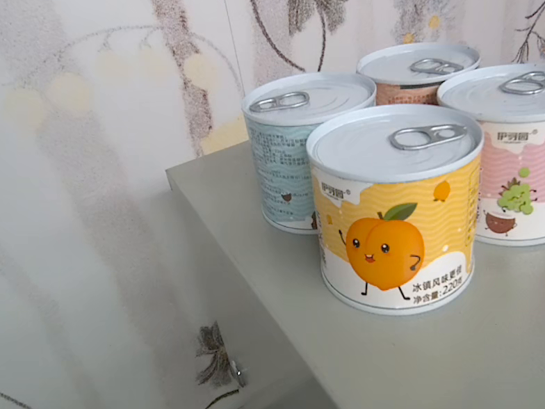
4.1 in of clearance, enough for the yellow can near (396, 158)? Yes
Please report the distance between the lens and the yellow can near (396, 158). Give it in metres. I'd say 0.188 m.
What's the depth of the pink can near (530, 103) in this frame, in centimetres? Its depth is about 21.6 cm.
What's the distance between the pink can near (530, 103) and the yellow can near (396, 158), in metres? My estimate is 0.077 m.
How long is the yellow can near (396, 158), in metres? Roughly 0.096 m.
